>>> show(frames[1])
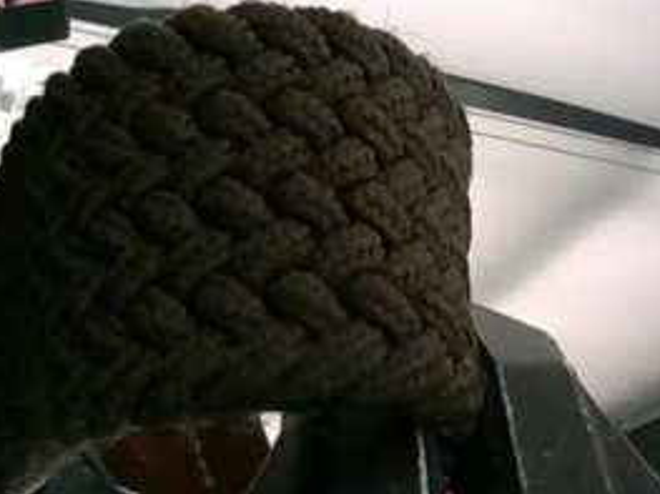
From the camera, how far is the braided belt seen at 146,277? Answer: Approximately 2.8 in.
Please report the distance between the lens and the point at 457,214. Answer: Approximately 3.2 in.
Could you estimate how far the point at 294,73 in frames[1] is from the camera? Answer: Approximately 3.0 in.
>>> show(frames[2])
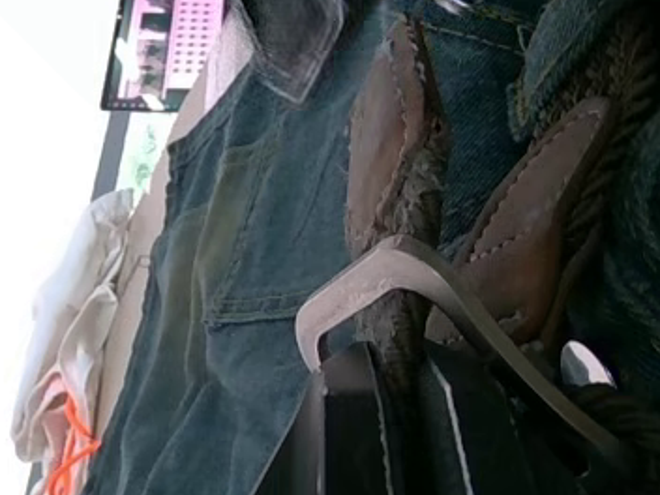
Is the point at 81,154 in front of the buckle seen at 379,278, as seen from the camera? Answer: No.
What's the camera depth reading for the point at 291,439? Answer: Approximately 2.9 in.
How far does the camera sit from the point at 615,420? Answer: Approximately 3.4 in.
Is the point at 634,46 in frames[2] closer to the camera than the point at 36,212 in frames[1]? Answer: No.
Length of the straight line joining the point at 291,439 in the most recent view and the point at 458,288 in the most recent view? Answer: Approximately 1.2 in.
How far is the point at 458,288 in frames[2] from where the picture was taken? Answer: Approximately 3.5 in.
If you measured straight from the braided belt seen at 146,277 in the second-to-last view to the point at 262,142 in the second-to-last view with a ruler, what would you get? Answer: Approximately 0.5 in.
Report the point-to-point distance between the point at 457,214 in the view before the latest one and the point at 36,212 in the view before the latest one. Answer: Approximately 1.3 in.
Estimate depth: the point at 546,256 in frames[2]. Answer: Approximately 4.0 in.
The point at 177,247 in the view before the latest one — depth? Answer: Approximately 2.8 in.
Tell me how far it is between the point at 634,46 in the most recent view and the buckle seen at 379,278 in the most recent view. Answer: Approximately 2.2 in.
